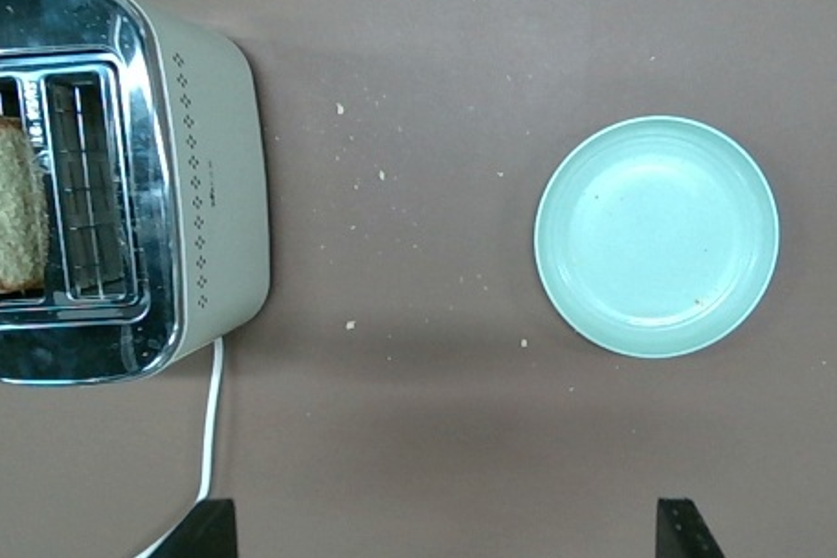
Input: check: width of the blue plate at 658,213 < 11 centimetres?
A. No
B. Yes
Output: A. No
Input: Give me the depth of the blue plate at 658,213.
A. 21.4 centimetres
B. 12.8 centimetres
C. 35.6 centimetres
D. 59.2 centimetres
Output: D. 59.2 centimetres
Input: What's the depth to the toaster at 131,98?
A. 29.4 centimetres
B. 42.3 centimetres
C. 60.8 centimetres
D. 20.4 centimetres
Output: B. 42.3 centimetres
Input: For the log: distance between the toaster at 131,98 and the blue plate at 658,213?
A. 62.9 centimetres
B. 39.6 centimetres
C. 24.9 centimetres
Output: B. 39.6 centimetres
